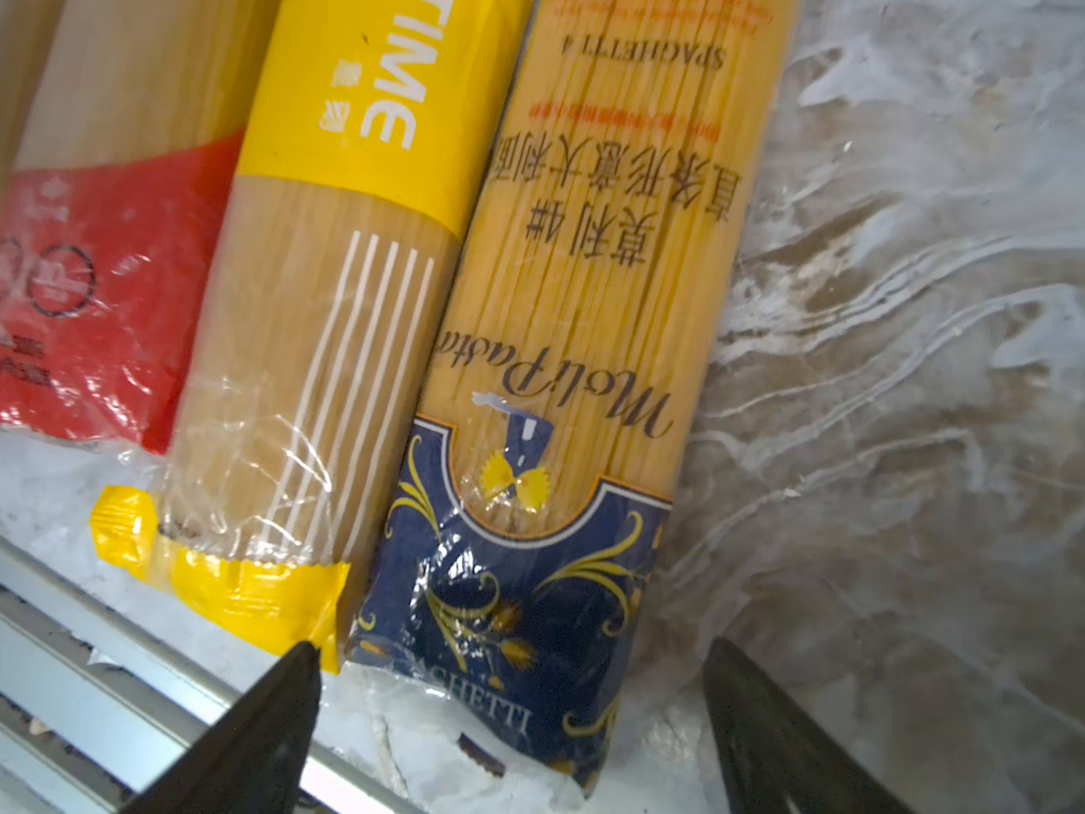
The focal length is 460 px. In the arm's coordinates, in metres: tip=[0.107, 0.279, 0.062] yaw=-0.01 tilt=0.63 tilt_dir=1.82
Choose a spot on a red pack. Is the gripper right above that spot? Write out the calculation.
Red pack: pixel (83, 315)
Spot straight below the gripper: (521, 636)
Error right in the picture ≈ -0.133 m
Error up in the picture ≈ 0.082 m
Picture right, in the arm's axes = (cos(yaw), sin(yaw)) = (cos(-0.01), sin(-0.01)) = (1.000, -0.010)
Picture up, in the arm's axes = (-sin(yaw), cos(yaw)) = (0.010, 1.000)
Move = error right × picture right + error up × picture up = -0.133 × (1.000, -0.010) + 0.082 × (0.010, 1.000) = (-0.132, 0.083) m
New position = tip + move = (0.107, 0.279) + (-0.132, 0.083) = (-0.025, 0.362) m
Length of the move = √((-0.132)² + 0.083²) = 0.156 m
Lined up (within 0.02 m)? 0.156 ≥ 0.02, so no
